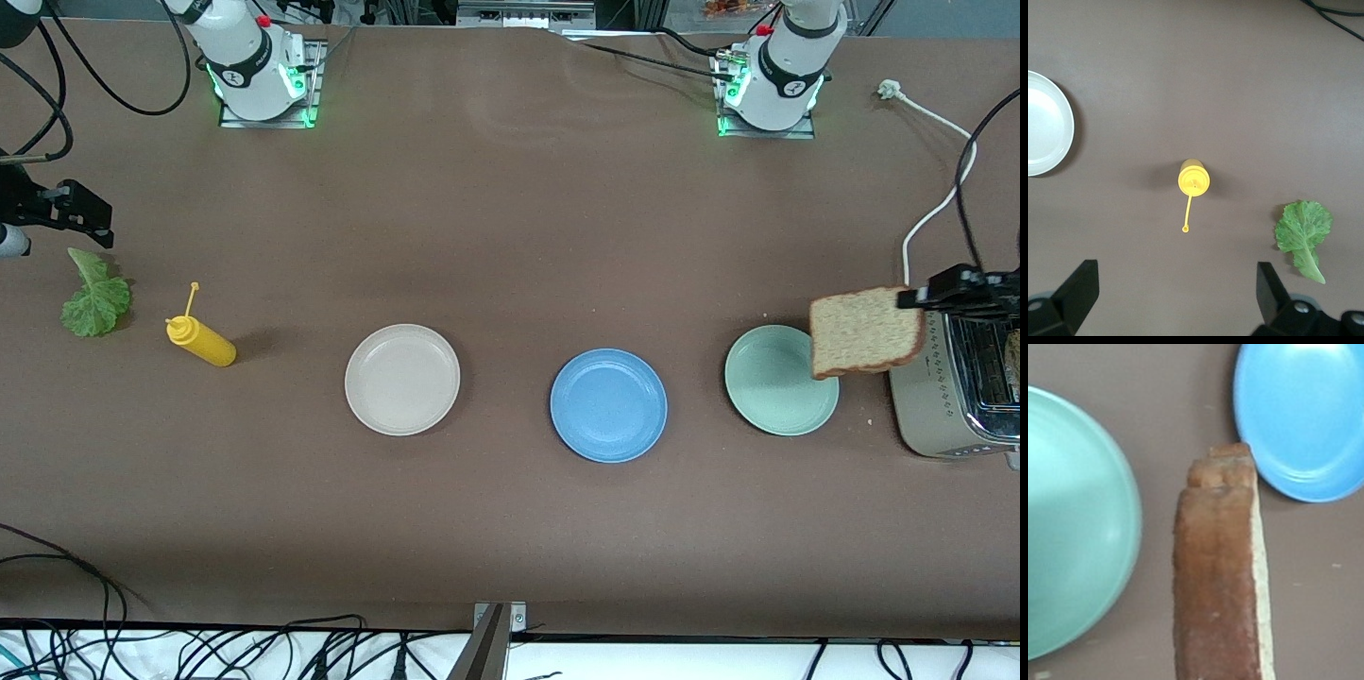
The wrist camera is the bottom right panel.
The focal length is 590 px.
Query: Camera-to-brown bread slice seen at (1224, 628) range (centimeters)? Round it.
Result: 12 centimetres.
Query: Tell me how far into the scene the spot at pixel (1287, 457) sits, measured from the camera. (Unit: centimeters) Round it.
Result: 55 centimetres.
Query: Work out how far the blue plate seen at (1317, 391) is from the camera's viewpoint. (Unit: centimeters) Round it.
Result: 57 centimetres.
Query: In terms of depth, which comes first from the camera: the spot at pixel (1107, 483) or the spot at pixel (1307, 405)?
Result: The spot at pixel (1107, 483).
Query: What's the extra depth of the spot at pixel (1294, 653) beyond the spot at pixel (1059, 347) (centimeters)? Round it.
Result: 16 centimetres.
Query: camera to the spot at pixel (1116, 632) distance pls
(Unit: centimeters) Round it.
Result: 51 centimetres.
